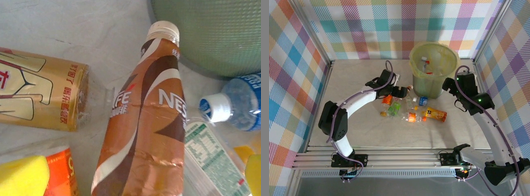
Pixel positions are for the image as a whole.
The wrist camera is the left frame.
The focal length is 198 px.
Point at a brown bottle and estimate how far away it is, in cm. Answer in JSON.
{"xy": [143, 140], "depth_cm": 11.8}
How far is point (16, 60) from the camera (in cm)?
15.3
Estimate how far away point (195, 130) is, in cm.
18.0
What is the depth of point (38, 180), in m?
0.09
